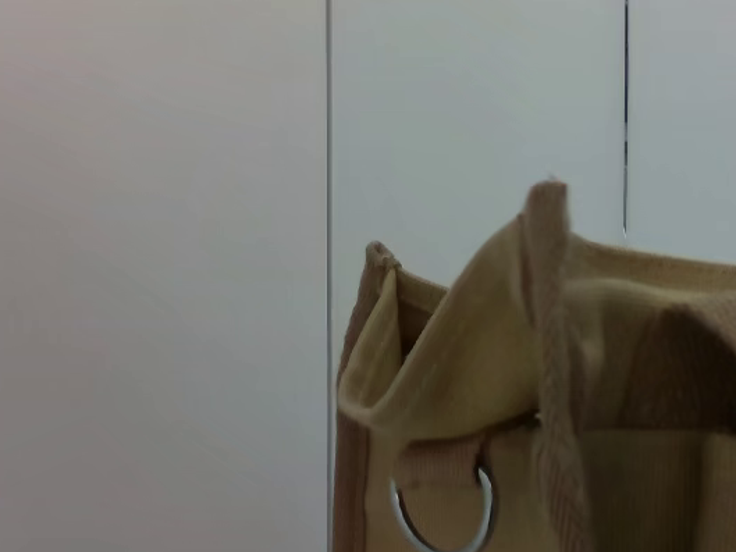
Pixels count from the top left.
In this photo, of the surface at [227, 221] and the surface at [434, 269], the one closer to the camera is the surface at [227, 221].
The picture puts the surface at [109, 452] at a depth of 0.40 metres.
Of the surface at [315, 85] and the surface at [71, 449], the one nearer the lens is the surface at [71, 449].
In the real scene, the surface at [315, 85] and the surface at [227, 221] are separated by 0.10 metres, point to point.
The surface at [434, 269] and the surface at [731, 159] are 0.28 metres apart.
